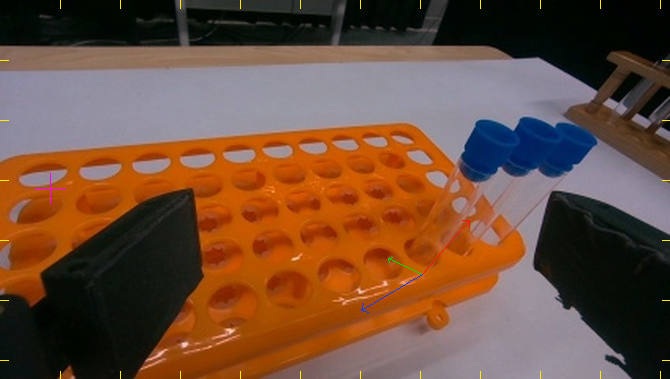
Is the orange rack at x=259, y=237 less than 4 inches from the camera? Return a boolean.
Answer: False
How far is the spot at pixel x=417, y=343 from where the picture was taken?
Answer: Roughly 7 inches
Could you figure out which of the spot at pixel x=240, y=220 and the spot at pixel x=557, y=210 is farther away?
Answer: The spot at pixel x=240, y=220
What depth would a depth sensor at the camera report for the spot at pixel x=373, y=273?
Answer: Roughly 6 inches
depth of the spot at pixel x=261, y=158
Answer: Roughly 8 inches
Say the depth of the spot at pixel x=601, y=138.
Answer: Roughly 16 inches
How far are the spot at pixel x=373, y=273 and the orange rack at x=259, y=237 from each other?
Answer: Roughly 2 inches
